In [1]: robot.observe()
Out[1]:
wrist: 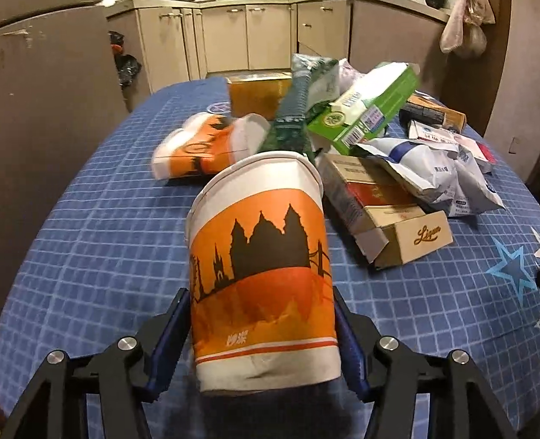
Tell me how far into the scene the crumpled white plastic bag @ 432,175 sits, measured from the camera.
Around 141 mm.

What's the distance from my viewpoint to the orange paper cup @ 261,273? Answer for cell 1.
That's 84 mm.

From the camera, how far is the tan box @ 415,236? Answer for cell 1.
Its depth is about 133 mm.

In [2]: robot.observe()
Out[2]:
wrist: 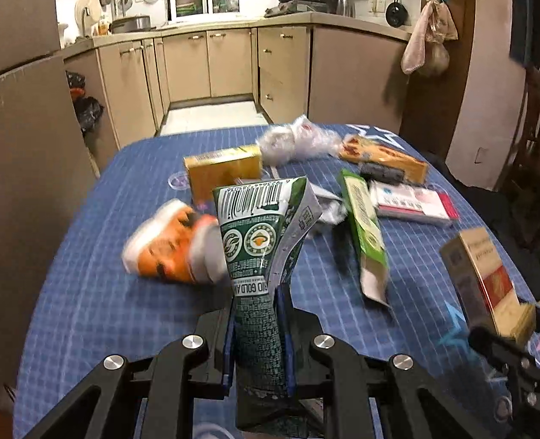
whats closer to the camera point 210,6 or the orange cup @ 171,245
The orange cup @ 171,245 is closer to the camera.

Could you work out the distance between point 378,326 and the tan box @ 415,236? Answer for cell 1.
Estimated: 55 mm.

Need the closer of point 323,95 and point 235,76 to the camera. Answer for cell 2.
The closer one is point 323,95.

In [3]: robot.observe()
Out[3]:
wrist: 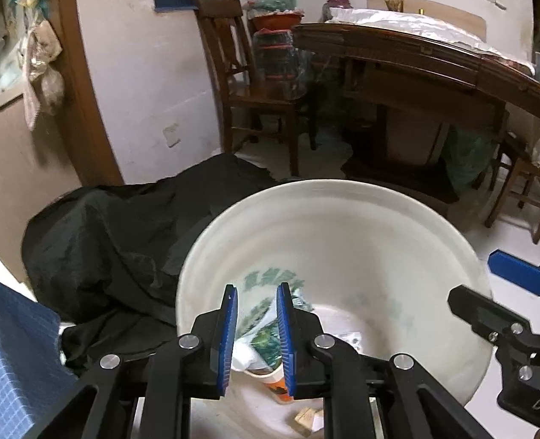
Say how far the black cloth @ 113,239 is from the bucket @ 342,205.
It comes to 647 mm.

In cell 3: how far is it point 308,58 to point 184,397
Looks like 1585 mm.

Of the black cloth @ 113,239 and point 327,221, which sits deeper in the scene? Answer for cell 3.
The black cloth @ 113,239 is further.

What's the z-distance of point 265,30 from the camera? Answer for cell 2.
The camera is 1404 mm from point 265,30.

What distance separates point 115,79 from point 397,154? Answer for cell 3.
Estimated: 1098 mm.

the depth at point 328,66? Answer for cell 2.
The camera is 908 mm from point 328,66.

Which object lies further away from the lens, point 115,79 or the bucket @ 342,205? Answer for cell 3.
My answer is point 115,79.

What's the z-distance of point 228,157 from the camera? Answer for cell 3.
It's roughly 1142 mm from the lens.

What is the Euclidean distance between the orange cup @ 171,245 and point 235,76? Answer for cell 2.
Roughly 2402 mm in a straight line.

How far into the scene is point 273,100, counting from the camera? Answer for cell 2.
Close to 1547 mm.

